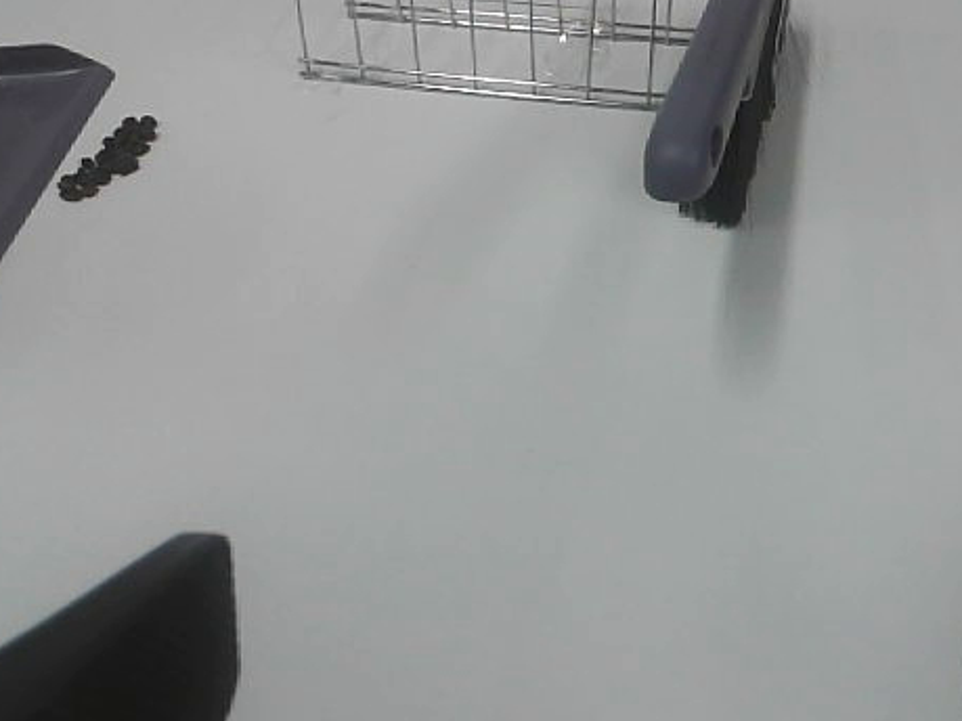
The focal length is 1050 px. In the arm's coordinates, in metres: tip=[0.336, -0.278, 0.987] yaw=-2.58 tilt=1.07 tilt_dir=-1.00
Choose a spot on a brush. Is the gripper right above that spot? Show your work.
Brush: pixel (722, 55)
Going straight down, the gripper lands: below the image
Offset right in the image ~ 0.056 m
Offset up in the image ~ 0.333 m
Image right, in the arm's axes = (cos(yaw), sin(yaw)) = (cos(-2.58), sin(-2.58)) = (-0.846, -0.533)
Image up, in the arm's axes = (-sin(yaw), cos(yaw)) = (0.533, -0.846)
Move = offset right * image right + offset up * image up = 0.056 * (-0.846, -0.533) + 0.333 * (0.533, -0.846) = (0.130, -0.312) m
Goal = tip + move = (0.336, -0.278) + (0.130, -0.312) = (0.466, -0.590) m
Distance to move = sqrt(0.130**2 + (-0.312)**2) = 0.338 m
Lined up (within 0.02 m)? 0.338 >= 0.02, so no
